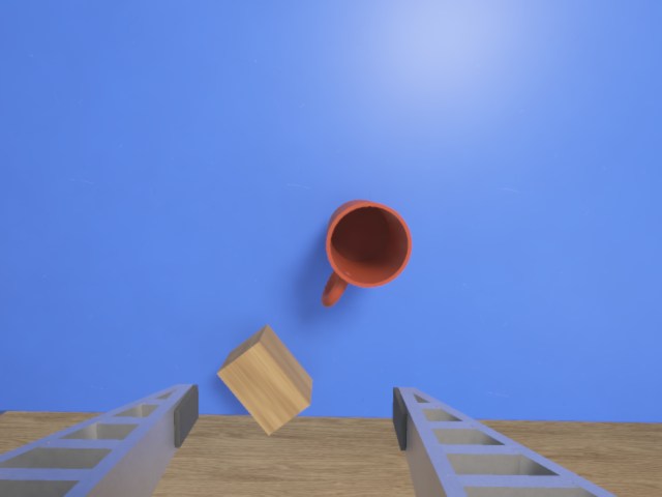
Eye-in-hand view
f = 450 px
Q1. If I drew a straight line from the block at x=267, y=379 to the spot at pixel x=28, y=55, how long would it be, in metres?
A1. 0.390 metres

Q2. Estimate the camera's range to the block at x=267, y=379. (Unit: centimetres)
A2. 41.9 centimetres

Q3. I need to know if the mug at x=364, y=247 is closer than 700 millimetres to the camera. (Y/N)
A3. Y

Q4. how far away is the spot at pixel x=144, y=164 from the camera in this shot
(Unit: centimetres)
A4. 44.8 centimetres

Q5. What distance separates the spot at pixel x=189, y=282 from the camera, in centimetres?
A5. 46.4 centimetres

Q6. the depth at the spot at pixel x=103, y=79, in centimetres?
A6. 43.8 centimetres

